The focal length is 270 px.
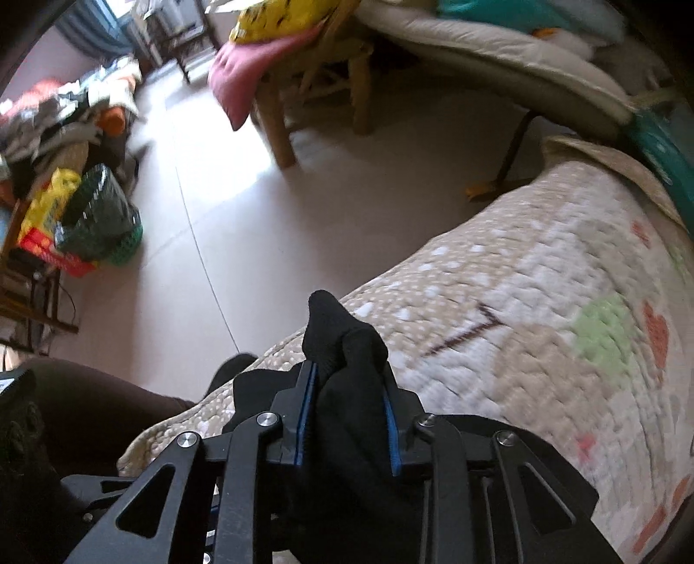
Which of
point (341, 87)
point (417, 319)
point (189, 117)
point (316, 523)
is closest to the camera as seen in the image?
point (316, 523)

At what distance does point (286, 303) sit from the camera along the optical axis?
0.553 metres

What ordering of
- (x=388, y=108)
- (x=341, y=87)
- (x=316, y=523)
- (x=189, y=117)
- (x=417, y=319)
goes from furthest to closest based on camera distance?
1. (x=189, y=117)
2. (x=388, y=108)
3. (x=341, y=87)
4. (x=417, y=319)
5. (x=316, y=523)

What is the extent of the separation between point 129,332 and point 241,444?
0.764 meters

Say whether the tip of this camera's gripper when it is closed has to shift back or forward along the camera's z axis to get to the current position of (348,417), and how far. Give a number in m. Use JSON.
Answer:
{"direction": "back", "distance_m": 0.040}

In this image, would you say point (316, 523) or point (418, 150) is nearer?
point (316, 523)

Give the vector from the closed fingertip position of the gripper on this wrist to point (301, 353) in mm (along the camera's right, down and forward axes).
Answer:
(-35, 8, 84)

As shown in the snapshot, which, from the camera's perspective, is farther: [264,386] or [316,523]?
[264,386]

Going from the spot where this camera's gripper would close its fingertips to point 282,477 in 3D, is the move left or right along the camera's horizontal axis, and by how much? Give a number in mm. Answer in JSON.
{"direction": "left", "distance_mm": 19}

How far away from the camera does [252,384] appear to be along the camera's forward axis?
144 millimetres

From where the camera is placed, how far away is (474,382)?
158 millimetres

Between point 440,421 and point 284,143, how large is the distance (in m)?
0.697

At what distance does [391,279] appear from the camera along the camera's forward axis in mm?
242

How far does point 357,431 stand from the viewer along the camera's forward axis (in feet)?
0.281

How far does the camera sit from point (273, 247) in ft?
1.952

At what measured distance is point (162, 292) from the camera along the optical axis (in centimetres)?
59.3

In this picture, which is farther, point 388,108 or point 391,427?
point 388,108

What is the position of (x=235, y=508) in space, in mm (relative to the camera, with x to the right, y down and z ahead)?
(-25, 49, 44)

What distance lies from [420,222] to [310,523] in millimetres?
598

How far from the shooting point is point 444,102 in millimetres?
712

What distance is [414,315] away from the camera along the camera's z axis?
7.71 inches

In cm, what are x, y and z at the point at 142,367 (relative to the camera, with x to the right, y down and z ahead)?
(-52.6, 18.0, 54.0)

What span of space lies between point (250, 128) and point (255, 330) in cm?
70.6

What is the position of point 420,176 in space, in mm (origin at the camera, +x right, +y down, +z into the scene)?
(201, -316, 616)

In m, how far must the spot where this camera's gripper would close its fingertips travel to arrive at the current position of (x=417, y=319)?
0.086

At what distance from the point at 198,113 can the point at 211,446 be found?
1.320 metres

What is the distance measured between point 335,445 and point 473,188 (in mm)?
585
